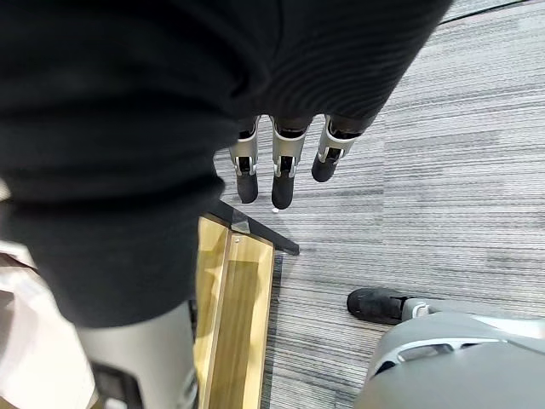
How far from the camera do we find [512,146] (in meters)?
0.45

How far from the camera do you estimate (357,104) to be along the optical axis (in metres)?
0.08

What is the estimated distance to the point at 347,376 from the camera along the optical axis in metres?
0.48

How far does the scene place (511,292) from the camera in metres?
0.41

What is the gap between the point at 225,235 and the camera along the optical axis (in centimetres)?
34.5

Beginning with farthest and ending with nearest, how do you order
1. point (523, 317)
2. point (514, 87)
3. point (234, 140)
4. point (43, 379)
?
point (514, 87) → point (523, 317) → point (43, 379) → point (234, 140)

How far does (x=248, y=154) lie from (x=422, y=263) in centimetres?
46.8

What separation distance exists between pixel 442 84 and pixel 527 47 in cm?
16.1

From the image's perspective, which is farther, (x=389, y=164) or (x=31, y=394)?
(x=389, y=164)

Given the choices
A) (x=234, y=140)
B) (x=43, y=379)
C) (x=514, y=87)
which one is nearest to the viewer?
(x=234, y=140)

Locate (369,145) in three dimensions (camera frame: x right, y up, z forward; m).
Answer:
(0.231, 0.153, 0.565)

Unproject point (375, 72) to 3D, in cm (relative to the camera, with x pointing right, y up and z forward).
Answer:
(2.9, 3.7, 6.6)

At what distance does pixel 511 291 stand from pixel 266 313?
0.41m

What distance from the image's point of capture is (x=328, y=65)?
0.06m

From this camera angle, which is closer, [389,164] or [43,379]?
[43,379]

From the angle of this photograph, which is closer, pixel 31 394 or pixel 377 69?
pixel 377 69

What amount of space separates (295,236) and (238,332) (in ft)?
0.79

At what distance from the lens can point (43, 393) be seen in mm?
170

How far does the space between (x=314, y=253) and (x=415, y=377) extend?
451mm

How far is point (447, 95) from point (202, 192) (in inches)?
25.65

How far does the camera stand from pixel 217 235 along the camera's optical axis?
1.120ft

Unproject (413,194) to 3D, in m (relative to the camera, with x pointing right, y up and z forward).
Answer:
(0.294, 0.039, 0.503)

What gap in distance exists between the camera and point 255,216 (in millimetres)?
648
